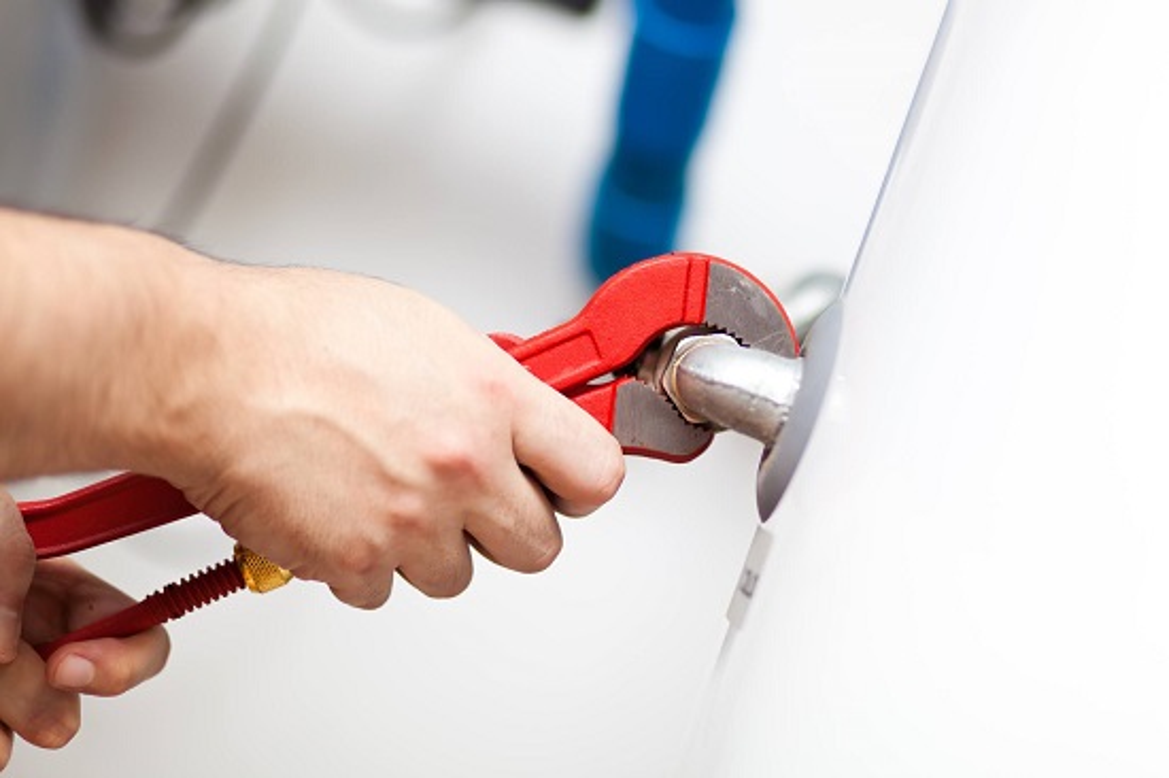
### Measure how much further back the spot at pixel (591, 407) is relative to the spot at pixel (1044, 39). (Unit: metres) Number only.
0.108

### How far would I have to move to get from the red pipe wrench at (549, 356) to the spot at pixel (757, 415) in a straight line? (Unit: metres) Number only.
0.075

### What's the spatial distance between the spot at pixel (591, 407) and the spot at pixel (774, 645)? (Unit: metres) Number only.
0.107

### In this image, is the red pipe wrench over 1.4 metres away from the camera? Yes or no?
No.

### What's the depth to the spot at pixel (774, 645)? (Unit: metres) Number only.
0.634

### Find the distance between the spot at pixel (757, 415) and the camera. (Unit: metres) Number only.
0.663

